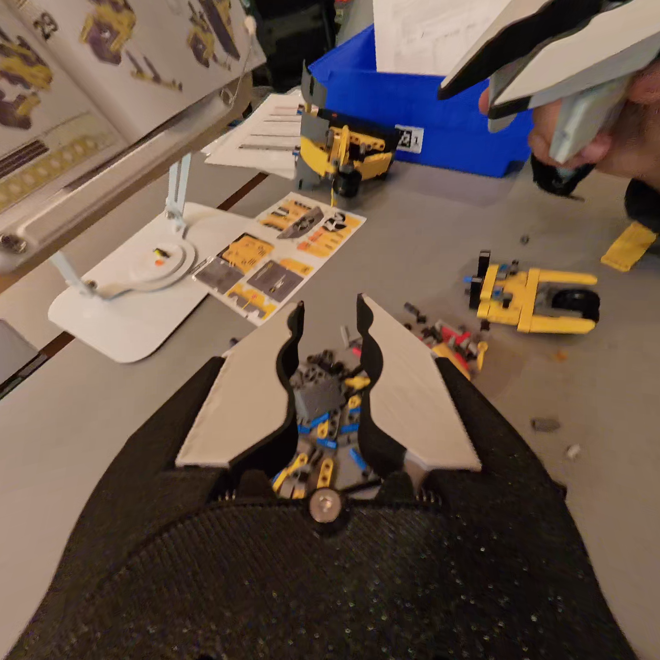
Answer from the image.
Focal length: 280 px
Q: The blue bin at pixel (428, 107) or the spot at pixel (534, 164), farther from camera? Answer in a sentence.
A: Of the blue bin at pixel (428, 107) and the spot at pixel (534, 164), the one with the larger depth is the blue bin at pixel (428, 107).
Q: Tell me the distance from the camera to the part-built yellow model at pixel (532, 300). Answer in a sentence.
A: Along the camera's viewing axis, the part-built yellow model at pixel (532, 300) is 23.5 centimetres out.
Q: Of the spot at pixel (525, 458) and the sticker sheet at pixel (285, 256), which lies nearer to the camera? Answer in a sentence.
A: In this photo, of the spot at pixel (525, 458) and the sticker sheet at pixel (285, 256), the one closer to the camera is the spot at pixel (525, 458).
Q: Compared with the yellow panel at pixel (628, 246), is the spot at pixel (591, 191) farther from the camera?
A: Yes
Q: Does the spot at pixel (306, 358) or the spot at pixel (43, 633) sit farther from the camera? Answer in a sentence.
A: Depth comparison of the spot at pixel (306, 358) and the spot at pixel (43, 633): the farther is the spot at pixel (306, 358).
